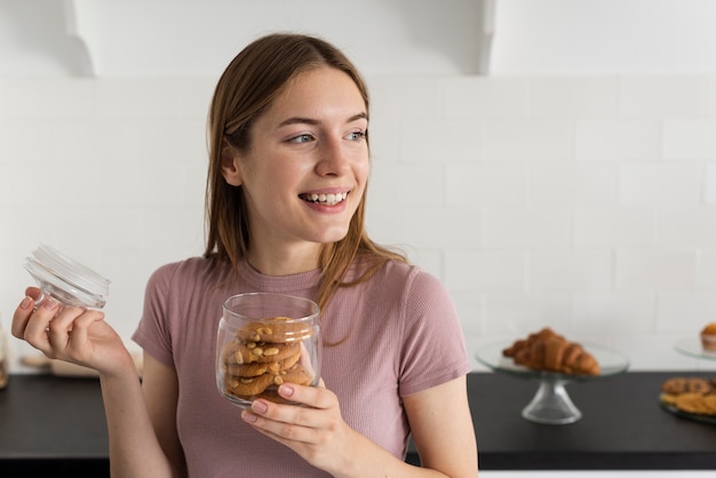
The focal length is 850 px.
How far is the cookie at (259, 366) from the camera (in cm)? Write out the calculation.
Opposite edges: (226, 372), (299, 359)
Physical span ≈ 7.9 cm
Span in the image = √((299 - 226)² + (372 - 359)²) = 74 px
Distance = focal length × physical span / span in the image = 850 × 7.9 / 74 = 90.7 cm
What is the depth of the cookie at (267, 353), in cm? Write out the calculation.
Opposite edges: (224, 355), (301, 352)
Physical span ≈ 8.1 cm
Span in the image = √((301 - 224)² + (355 - 352)²) = 77 px
Distance = focal length × physical span / span in the image = 850 × 8.1 / 77 = 89.4 cm
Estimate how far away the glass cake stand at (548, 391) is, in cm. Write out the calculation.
Opposite edges: (475, 359), (629, 365)
Physical span ≈ 34.1 cm
Span in the image = √((629 - 475)² + (365 - 359)²) = 154 px
Distance = focal length × physical span / span in the image = 850 × 34.1 / 154 = 188.2 cm
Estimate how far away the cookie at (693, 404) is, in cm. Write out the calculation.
Opposite edges: (675, 403), (715, 405)
Physical span ≈ 9.0 cm
Span in the image = √((715 - 675)² + (405 - 403)²) = 40 px
Distance = focal length × physical span / span in the image = 850 × 9.0 / 40 = 191.2 cm
